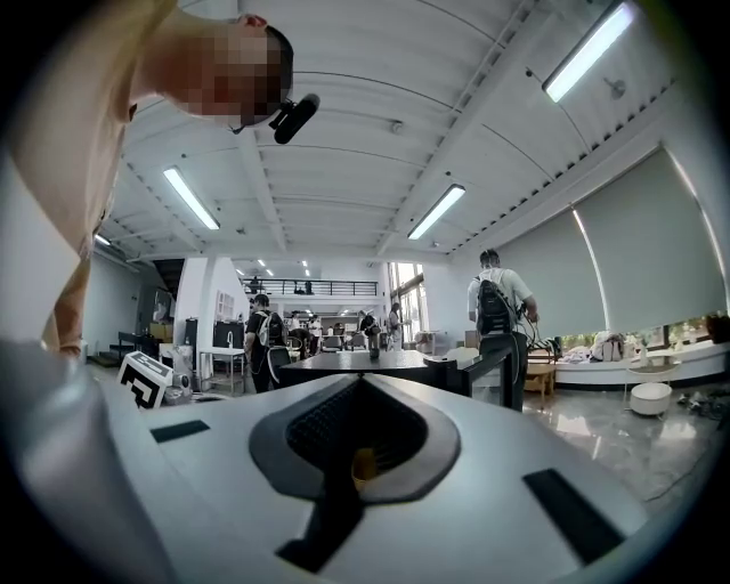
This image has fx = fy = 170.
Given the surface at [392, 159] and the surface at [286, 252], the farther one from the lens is the surface at [286, 252].
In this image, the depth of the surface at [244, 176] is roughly 1.7 m.
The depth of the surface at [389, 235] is 2.9 m.
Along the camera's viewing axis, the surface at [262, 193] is 1.8 m out.
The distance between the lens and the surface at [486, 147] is 1.3 m.
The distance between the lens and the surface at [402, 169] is 1.8 m.
